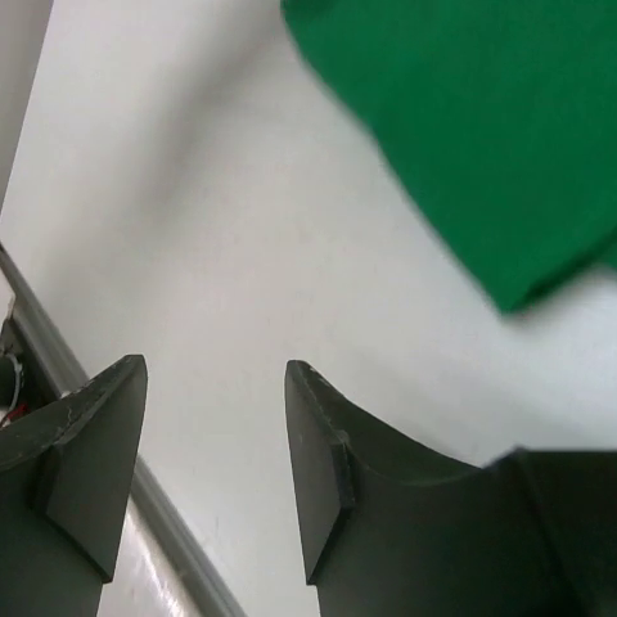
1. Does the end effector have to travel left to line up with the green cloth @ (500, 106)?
No.
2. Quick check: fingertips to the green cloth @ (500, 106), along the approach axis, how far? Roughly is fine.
Estimated 12 cm.
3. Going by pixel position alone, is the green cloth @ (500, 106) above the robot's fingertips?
Yes.
